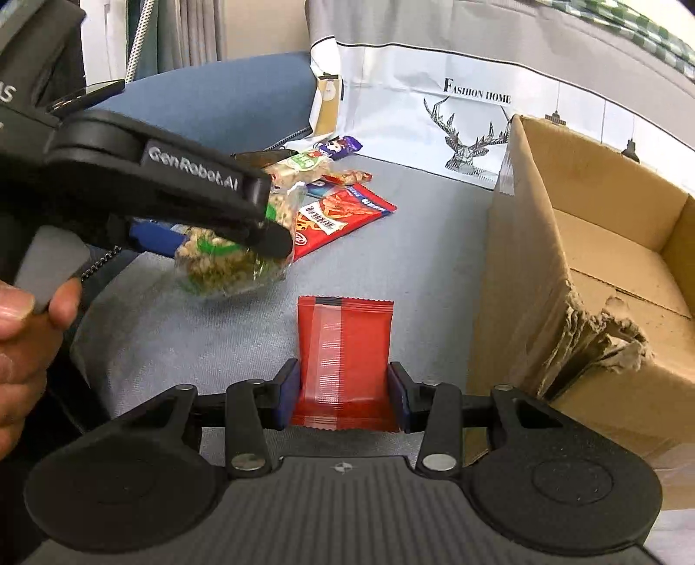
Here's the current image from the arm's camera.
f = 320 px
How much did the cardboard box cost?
I can't tell from the photo.
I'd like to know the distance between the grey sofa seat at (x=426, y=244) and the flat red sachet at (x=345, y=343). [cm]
roughly 21.1 centimetres
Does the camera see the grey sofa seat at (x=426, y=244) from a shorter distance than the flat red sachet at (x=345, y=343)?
no
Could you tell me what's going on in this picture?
Black grippers are handling packaged items on a grey padded surface, with an open cardboard box on the right.
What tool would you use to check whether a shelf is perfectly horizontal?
A spirit level.
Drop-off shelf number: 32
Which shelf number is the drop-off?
32
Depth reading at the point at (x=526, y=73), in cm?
roughly 41.7 centimetres
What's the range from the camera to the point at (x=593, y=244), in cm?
roughly 29.2 centimetres
